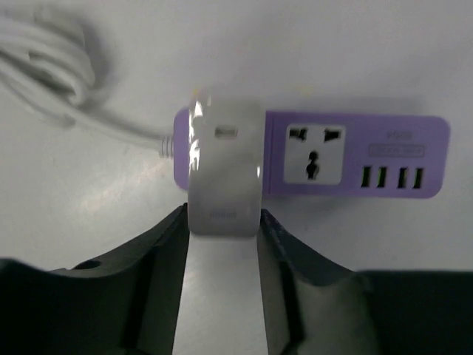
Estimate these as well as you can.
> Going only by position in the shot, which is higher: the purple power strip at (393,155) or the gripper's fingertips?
The purple power strip at (393,155).
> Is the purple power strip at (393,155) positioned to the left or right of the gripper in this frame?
Right.
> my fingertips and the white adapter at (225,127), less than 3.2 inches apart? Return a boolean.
True
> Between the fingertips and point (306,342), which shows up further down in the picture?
Point (306,342).
